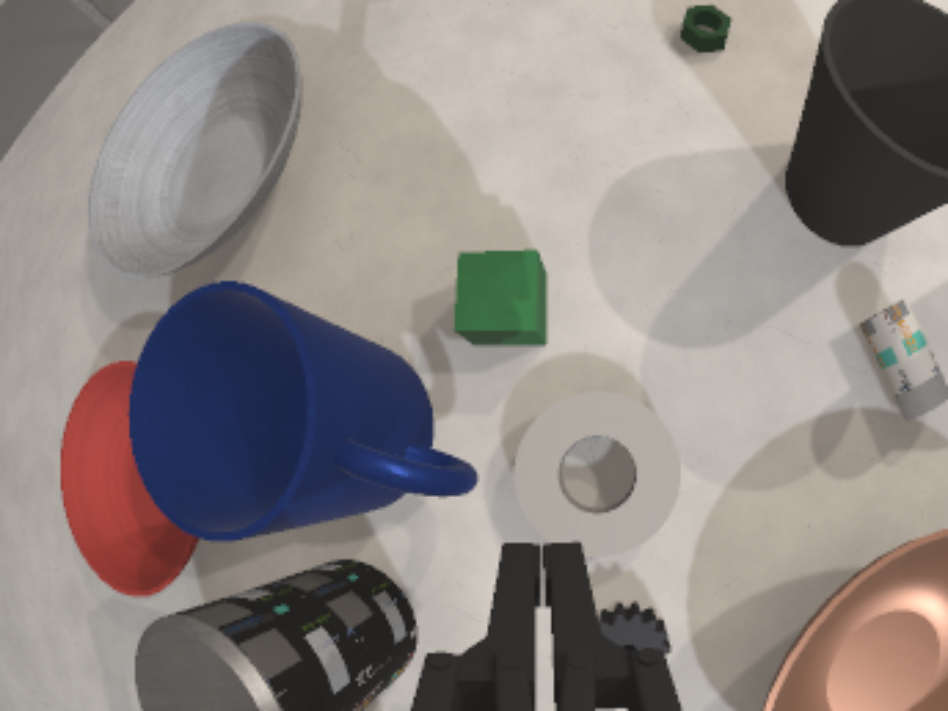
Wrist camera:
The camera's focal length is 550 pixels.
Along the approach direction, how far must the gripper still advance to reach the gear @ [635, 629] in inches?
1.4 in
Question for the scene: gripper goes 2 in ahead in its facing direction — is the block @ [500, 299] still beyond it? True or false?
true
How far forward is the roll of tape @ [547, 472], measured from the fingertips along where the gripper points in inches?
2.8 in
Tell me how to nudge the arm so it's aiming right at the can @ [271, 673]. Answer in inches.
left 3.1 in, then down 1.0 in
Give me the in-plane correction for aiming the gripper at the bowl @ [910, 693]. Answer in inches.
right 7.2 in, then down 4.7 in
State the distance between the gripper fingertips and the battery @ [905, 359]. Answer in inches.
6.9 in
